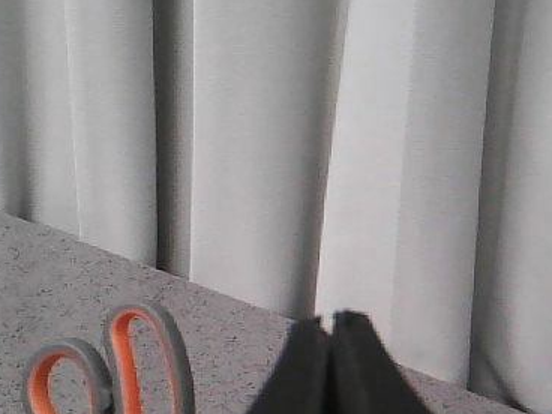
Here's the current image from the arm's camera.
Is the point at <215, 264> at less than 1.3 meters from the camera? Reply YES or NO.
YES

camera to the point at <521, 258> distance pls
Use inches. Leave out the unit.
20.5

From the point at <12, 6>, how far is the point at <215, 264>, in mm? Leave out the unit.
287

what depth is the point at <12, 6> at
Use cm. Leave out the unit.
65.4

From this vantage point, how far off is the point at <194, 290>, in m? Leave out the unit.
0.617

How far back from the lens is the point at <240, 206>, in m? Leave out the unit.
0.578

